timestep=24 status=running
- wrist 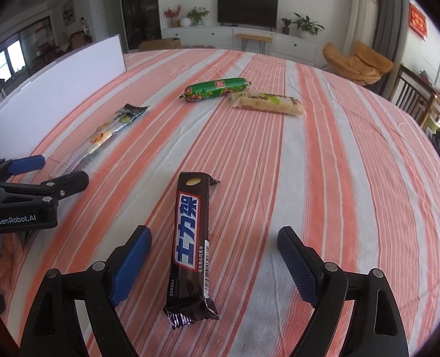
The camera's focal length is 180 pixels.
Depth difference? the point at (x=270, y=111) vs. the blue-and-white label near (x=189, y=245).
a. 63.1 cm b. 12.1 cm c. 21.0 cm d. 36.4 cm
b

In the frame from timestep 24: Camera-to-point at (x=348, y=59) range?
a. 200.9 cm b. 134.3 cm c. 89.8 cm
b

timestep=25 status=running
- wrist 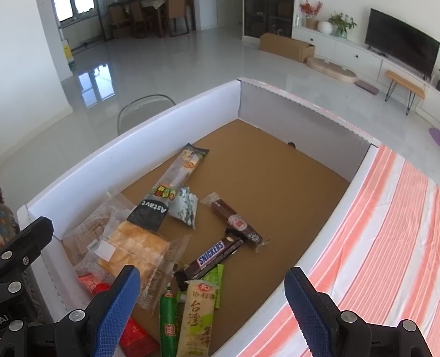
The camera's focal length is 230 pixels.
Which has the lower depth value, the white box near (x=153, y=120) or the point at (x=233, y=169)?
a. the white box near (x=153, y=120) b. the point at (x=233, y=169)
a

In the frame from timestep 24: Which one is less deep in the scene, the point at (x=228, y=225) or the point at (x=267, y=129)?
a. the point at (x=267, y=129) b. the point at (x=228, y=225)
b

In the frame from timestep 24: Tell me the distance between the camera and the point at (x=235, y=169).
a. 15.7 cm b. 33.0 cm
a

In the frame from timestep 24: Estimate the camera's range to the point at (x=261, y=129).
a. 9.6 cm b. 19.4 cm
b

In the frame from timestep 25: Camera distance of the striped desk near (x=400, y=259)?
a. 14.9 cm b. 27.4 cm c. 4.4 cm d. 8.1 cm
b

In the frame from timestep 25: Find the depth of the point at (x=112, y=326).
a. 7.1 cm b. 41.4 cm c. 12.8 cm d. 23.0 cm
a

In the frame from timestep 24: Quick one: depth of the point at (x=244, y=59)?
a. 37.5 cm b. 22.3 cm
a

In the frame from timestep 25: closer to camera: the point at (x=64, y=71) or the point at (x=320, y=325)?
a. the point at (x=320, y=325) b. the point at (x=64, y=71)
a

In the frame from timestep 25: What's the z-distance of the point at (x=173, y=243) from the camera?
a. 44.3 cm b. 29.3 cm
b

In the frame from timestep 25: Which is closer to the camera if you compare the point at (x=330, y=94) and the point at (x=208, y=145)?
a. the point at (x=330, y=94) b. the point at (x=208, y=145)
b

